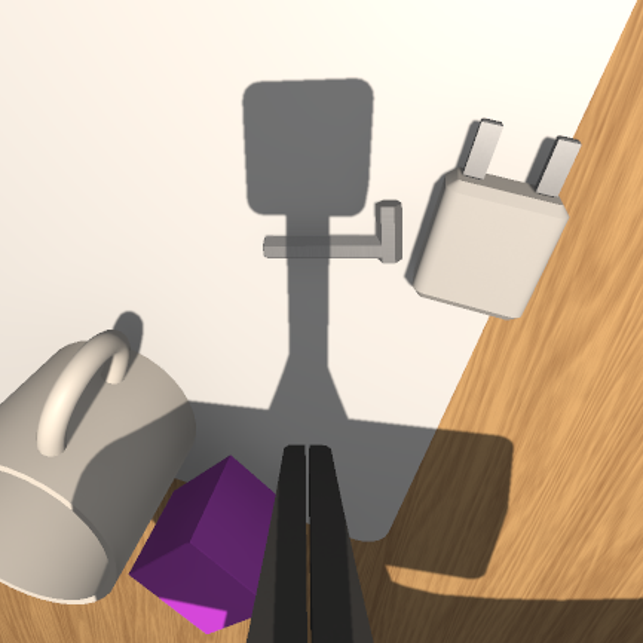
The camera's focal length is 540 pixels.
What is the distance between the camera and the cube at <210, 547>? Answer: 23.3 centimetres.
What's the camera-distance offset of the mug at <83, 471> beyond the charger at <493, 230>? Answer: 3.2 centimetres.
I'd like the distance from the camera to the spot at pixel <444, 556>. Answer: 27.7 centimetres.
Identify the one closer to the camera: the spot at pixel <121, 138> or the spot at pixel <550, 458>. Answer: The spot at pixel <121, 138>.
